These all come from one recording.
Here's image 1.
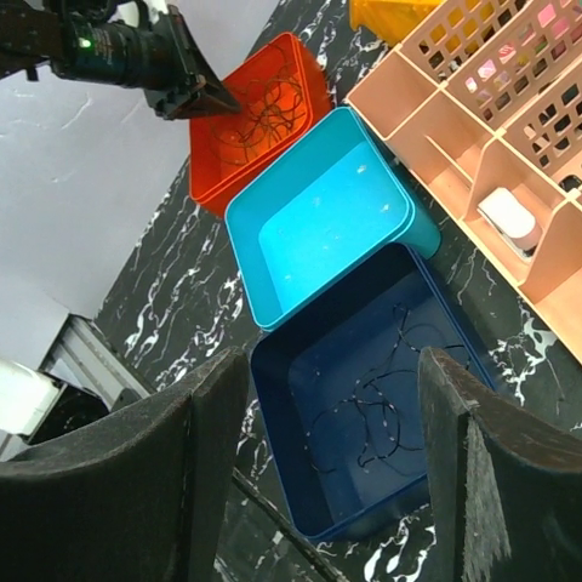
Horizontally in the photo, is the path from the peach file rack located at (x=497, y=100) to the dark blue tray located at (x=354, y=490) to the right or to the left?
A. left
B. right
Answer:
A
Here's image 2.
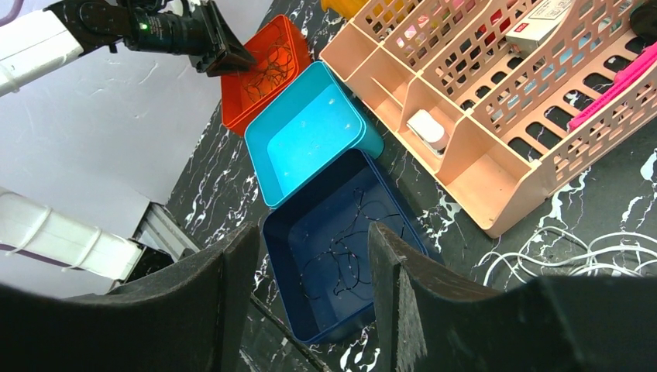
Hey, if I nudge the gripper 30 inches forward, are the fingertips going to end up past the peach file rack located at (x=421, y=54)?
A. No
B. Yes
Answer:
B
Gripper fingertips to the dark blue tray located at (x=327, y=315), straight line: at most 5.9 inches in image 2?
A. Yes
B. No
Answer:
B
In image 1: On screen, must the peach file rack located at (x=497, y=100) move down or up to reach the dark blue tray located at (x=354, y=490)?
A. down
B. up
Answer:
A
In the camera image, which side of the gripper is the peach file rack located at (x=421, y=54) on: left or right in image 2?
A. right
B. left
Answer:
A
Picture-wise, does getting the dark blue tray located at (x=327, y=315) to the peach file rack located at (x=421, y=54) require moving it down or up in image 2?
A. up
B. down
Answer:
A
